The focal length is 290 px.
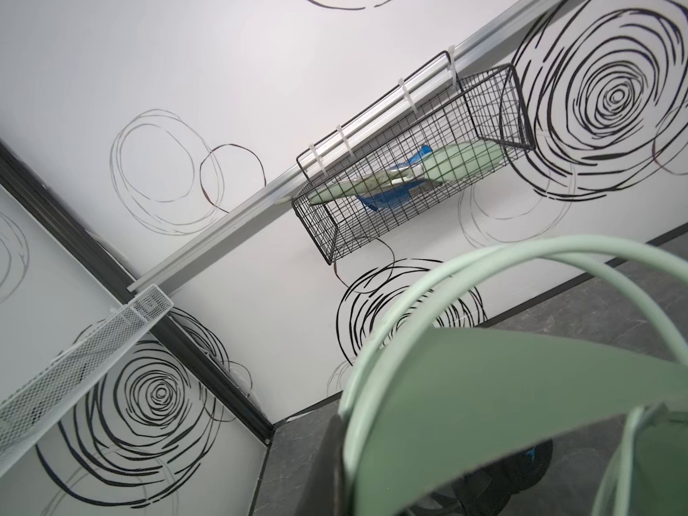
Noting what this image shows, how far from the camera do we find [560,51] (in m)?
0.43

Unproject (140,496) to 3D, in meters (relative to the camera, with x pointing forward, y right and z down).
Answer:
(0.459, -0.321, 0.351)

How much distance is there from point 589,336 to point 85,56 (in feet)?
2.84

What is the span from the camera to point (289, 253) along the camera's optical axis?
22.74 inches

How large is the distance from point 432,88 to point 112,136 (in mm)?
530

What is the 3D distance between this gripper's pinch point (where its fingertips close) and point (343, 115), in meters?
0.46

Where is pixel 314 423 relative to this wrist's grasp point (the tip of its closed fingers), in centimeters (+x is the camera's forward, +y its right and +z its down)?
(52.0, -6.3, 27.8)

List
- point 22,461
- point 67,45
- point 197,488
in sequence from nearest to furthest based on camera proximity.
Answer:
point 22,461, point 67,45, point 197,488

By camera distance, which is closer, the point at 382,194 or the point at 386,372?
the point at 386,372

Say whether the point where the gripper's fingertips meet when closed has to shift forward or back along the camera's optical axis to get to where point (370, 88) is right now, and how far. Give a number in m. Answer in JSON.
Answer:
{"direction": "forward", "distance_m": 0.360}

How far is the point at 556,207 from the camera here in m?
0.51

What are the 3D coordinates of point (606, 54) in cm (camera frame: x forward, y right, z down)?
(42.3, 39.4, -28.4)

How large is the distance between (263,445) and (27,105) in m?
0.76

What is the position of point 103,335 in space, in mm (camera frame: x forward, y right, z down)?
(460, -375, 113)

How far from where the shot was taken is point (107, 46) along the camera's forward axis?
0.45 m

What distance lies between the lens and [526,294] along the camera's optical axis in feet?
1.85

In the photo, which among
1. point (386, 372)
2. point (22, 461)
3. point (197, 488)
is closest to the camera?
point (386, 372)

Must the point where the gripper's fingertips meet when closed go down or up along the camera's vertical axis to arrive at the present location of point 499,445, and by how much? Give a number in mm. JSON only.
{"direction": "up", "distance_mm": 18}

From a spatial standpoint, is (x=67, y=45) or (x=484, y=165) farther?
(x=67, y=45)

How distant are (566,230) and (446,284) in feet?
1.91

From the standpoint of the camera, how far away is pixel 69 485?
1.311ft

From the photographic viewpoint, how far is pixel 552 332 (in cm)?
46.1

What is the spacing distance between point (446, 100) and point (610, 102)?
26.9 cm

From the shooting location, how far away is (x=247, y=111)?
478mm

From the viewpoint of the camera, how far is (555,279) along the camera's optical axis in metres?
0.55

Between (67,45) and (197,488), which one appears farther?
(197,488)

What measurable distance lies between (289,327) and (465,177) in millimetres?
471
